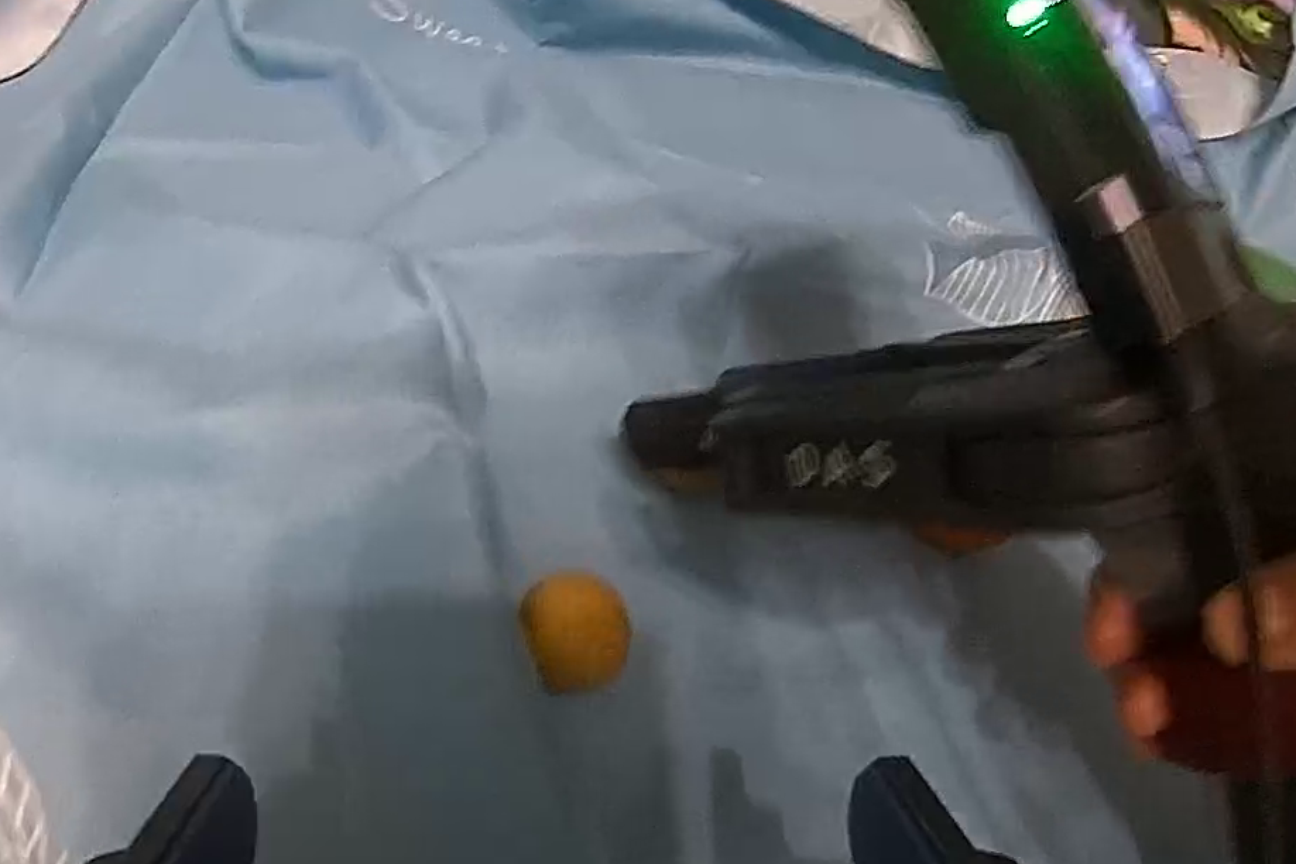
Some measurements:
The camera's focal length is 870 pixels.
Q1. What's the depth of the light blue floral cloth in this frame? Reply in plain English.
A1. The camera is 0.190 meters from the light blue floral cloth.

Q2. Hey, how wide's the small fruit located at 573,617? Reply in plain English.
A2. 0.022 meters or so.

Q3. Give the depth of the small fruit located at 573,617 relative to the camera. Reply in plain English.
A3. Roughly 0.181 meters from the viewpoint.

